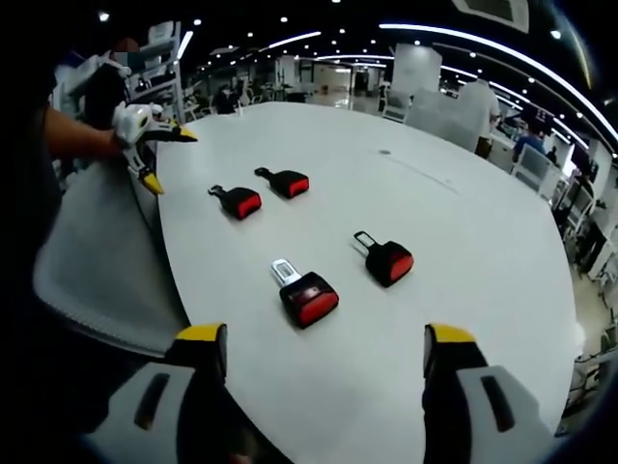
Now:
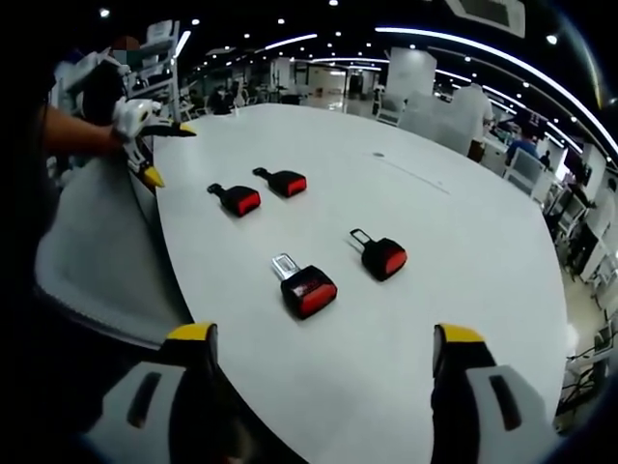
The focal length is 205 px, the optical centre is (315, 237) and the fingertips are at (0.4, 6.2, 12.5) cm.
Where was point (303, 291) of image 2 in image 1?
[303, 299]
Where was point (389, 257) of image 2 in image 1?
[395, 262]
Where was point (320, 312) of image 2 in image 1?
[320, 321]
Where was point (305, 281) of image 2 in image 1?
[305, 289]
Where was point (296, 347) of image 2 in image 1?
[296, 356]
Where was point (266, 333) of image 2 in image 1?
[264, 341]
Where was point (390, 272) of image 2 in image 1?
[395, 277]
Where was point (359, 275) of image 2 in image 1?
[363, 280]
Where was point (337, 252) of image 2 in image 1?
[340, 257]
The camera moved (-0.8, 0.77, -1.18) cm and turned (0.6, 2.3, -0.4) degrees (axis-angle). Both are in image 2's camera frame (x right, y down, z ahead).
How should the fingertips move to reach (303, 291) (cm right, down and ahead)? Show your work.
Match in image 1: (303, 299)
Lens distortion: too large to triangulate
Depth by eye ≈ 20.4 cm
Right of the camera ≈ -1.3 cm
Down from the camera ≈ 5.5 cm
Offset = (right, down, depth) - fingertips = (-1.3, 5.5, 20.4) - (0.4, 6.2, 12.5) = (-1.7, -0.7, 7.9) cm
Between the fingers? no
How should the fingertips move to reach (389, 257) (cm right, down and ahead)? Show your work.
Match in image 1: (395, 262)
Lens distortion: small
Without the rotation = (395, 262) rotated by (-0.6, -2.3, 0.4) degrees = (386, 264)
Disparity in y = 264 - 257 = 7 px, too small to triangulate
Depth by eye ≈ 23.7 cm
Right of the camera ≈ 9.0 cm
Down from the camera ≈ 2.5 cm
Offset = (right, down, depth) - fingertips = (9.0, 2.5, 23.7) - (0.4, 6.2, 12.5) = (8.6, -3.7, 11.2) cm
Between the fingers? no
